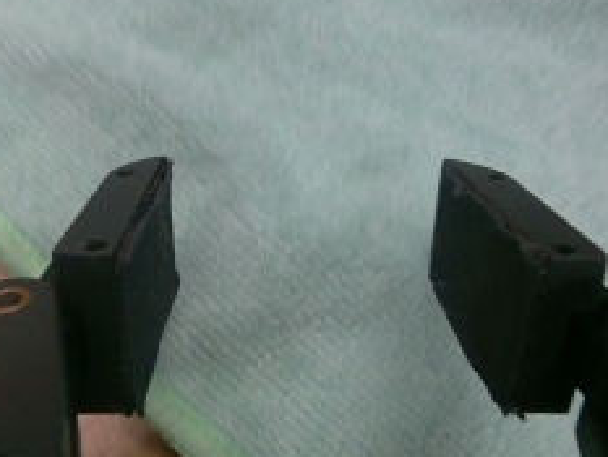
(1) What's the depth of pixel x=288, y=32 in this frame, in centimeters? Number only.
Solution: 15.0
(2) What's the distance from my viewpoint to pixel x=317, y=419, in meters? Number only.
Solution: 0.099
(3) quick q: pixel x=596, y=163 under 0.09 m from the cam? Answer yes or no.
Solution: no
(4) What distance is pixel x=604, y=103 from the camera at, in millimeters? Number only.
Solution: 159
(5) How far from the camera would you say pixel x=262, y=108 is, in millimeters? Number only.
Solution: 139
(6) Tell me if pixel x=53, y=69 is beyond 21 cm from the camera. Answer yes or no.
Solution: no
